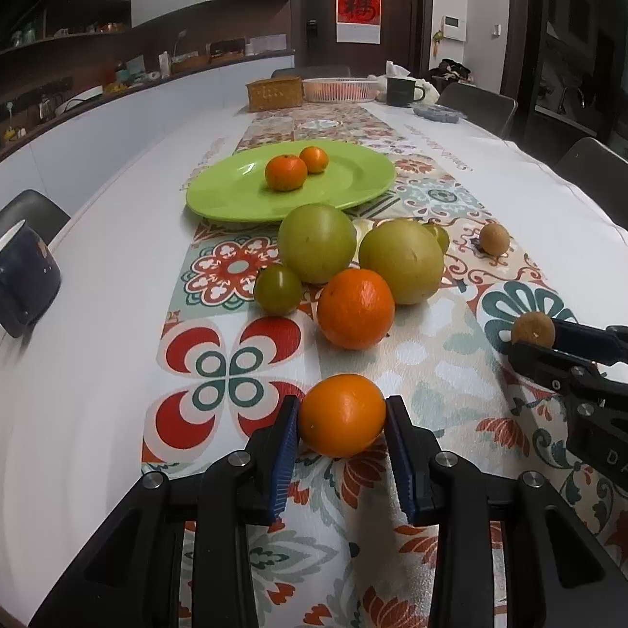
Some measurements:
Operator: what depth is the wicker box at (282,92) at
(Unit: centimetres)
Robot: It's roughly 63.7 cm from the lens.
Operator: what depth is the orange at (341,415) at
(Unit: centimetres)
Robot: It's roughly 10.0 cm from the lens.
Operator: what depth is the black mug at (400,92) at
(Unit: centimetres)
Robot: It's roughly 65.5 cm from the lens.
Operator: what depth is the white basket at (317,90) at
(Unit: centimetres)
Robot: It's roughly 69.8 cm from the lens.
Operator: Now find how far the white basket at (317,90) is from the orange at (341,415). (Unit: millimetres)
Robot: Just about 972 mm.
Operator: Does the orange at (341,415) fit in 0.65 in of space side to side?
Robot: No
